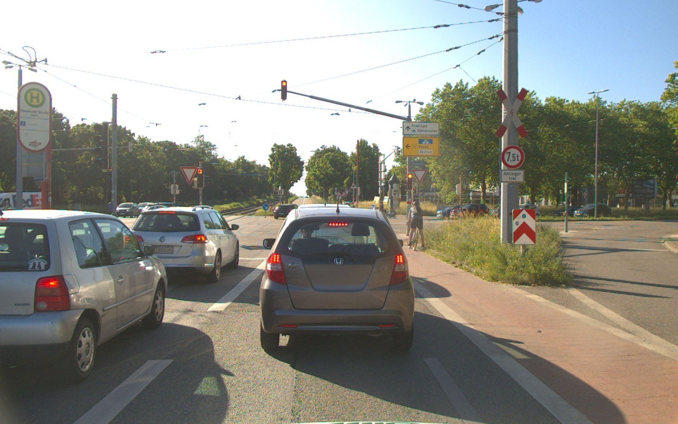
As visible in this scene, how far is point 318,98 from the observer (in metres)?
27.8

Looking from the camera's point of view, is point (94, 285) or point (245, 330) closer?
point (94, 285)

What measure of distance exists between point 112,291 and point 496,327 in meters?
4.78

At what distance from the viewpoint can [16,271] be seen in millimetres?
4740

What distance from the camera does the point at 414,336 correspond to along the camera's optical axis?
6311 mm

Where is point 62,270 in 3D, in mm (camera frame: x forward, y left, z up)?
(4841, 2307, -468)

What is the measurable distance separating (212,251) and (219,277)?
799 millimetres

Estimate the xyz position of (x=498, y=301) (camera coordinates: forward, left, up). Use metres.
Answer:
(9.82, -2.71, -1.45)

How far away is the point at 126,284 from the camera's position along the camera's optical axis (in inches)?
238

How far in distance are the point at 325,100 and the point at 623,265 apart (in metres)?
16.1

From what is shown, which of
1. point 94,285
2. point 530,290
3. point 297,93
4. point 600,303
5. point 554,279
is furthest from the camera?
point 297,93

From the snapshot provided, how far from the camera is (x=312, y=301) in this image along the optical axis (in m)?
5.80

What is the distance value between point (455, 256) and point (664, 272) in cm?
534

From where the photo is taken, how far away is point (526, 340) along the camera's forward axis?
22.5 feet

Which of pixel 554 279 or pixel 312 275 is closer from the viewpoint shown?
pixel 312 275

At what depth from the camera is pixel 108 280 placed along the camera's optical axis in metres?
5.38

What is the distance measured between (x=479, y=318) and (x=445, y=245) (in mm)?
9801

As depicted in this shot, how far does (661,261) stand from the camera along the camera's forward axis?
57.7ft

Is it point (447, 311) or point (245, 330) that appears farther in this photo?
point (447, 311)

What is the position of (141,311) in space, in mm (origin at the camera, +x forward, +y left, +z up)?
(6582, 2248, -1074)

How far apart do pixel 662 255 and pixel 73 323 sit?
19.8 metres

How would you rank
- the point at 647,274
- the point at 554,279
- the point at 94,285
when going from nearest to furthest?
the point at 94,285 → the point at 554,279 → the point at 647,274

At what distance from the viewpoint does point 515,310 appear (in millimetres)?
8940
